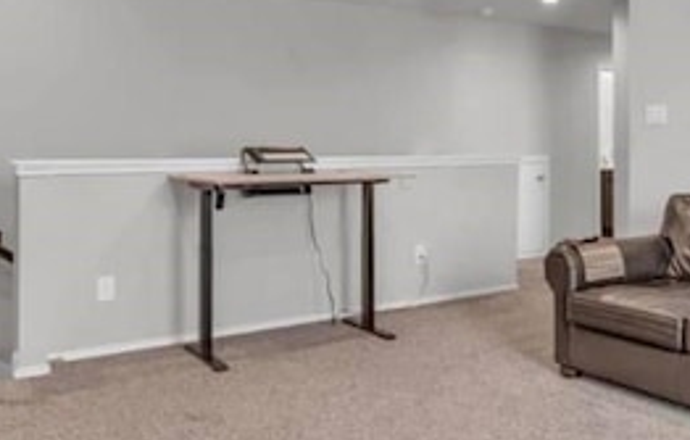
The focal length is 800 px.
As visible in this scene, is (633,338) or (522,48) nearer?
(633,338)

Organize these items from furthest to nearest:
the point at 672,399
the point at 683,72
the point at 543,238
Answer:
the point at 543,238, the point at 683,72, the point at 672,399

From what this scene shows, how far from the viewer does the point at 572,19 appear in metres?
6.82

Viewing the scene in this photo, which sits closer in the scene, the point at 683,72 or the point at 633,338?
the point at 633,338

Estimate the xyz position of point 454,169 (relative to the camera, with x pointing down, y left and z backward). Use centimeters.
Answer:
(-34, -75, -542)

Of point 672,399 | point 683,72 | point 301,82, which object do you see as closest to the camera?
point 672,399

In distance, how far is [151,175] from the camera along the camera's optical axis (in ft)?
15.0

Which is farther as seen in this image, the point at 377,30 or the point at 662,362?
the point at 377,30

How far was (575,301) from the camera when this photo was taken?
3.59m

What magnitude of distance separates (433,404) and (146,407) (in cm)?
119

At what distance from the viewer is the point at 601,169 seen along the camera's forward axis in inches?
304

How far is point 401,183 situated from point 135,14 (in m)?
2.00

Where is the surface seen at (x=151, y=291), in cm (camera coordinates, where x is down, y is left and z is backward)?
(35, 97, -466)

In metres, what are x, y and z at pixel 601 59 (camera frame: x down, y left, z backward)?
(-1.57, -2.52, -7.48)

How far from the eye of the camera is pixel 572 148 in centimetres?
741

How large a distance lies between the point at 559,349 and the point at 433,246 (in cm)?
179

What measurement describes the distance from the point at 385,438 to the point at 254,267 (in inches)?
76.8

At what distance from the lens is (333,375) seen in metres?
3.98

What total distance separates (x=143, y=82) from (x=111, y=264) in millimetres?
1448

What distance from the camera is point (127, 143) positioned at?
5.47 metres

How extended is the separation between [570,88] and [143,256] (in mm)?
4387

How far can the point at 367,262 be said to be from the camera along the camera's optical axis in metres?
4.74

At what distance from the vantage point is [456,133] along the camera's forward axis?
6.74m
